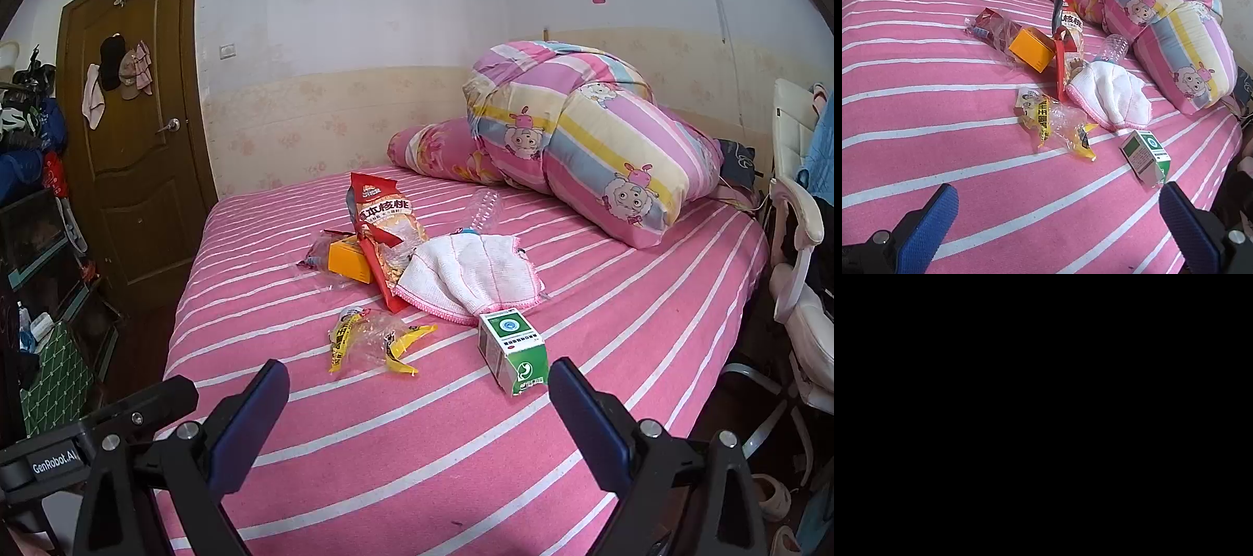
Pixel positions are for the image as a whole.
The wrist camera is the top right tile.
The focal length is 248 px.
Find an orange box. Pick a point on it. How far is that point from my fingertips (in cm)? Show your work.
Where the fingertips would meet: at (1057, 180), depth ≈ 13.1 cm
Orange box: at (1031, 50), depth ≈ 40.0 cm
Ahead = object depth - fingertip depth = 40.0 - 13.1 = 26.9 cm
Right of the fingertips ≈ -4.4 cm
Down from the fingertips ≈ -14.4 cm
Total distance = √(ahead² + right² + down²) = √(26.9² + (-4.4)² + (-14.4)²) = 30.8 cm
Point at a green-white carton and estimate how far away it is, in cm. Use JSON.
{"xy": [1146, 157], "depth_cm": 34.9}
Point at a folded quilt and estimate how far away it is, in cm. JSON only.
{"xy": [1172, 15], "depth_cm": 67.7}
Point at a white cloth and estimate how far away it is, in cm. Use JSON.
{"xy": [1110, 93], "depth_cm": 42.2}
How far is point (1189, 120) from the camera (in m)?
0.699
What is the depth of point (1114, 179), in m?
0.333
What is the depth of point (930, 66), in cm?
32.2
